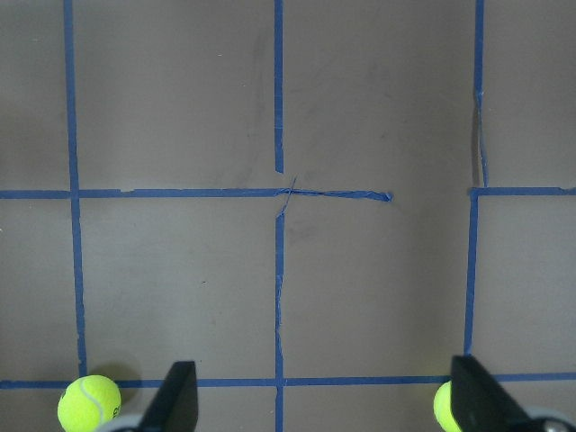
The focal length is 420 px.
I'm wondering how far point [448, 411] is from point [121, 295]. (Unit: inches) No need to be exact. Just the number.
17
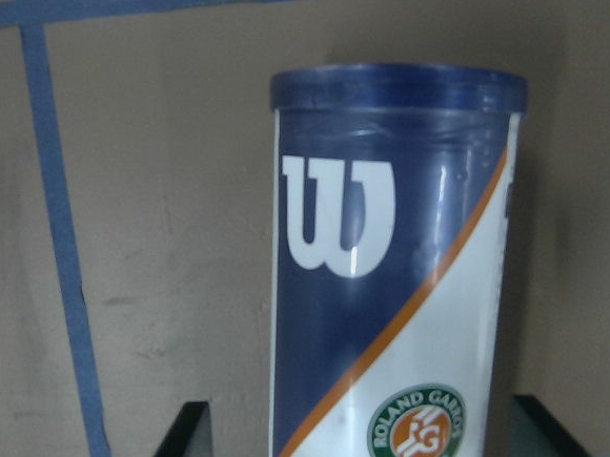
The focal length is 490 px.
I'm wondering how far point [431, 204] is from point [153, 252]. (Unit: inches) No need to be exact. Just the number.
5
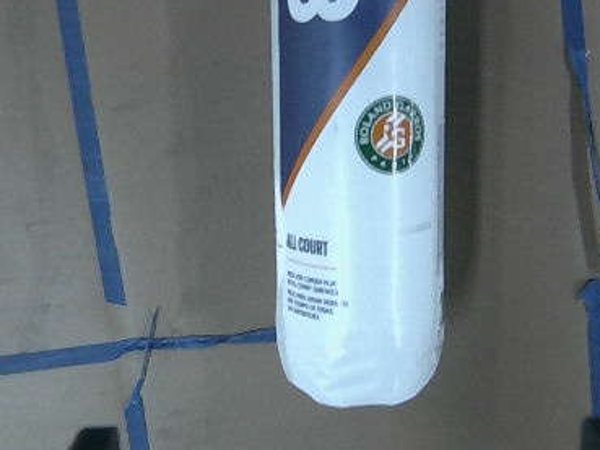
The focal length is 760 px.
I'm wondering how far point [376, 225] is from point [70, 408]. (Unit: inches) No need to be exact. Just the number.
8
